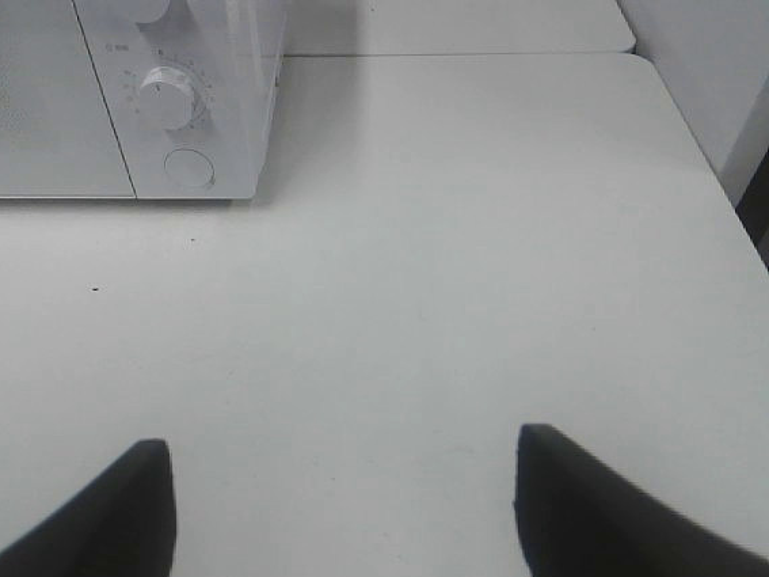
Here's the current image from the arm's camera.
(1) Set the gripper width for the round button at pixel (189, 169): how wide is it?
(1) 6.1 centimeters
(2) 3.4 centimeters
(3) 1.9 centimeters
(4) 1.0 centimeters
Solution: 2
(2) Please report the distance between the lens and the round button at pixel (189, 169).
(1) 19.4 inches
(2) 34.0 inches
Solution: 1
